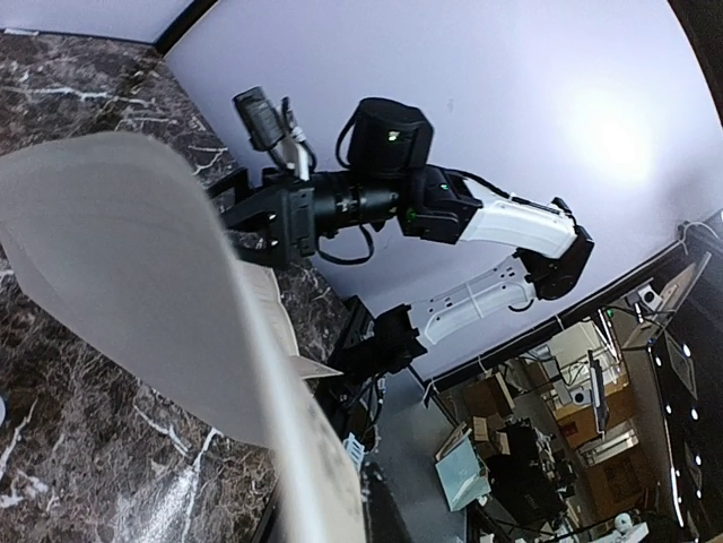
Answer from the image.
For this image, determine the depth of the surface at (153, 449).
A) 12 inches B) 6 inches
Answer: A) 12 inches
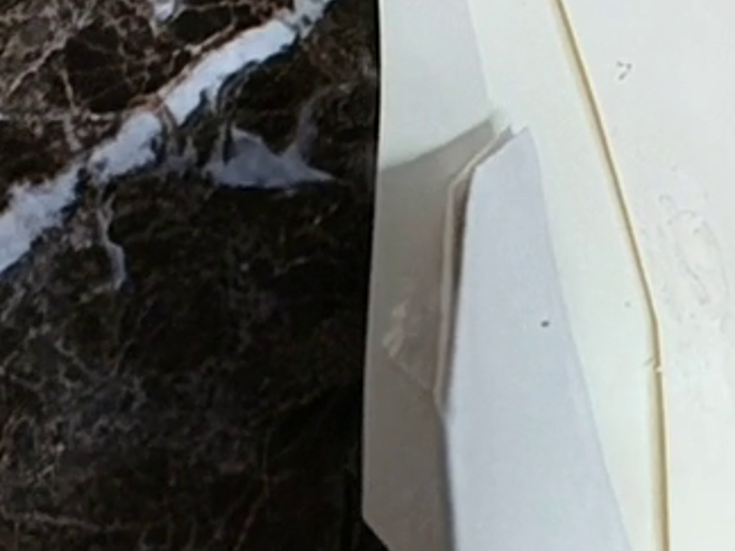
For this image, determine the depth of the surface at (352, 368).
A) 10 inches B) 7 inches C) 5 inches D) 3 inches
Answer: C) 5 inches
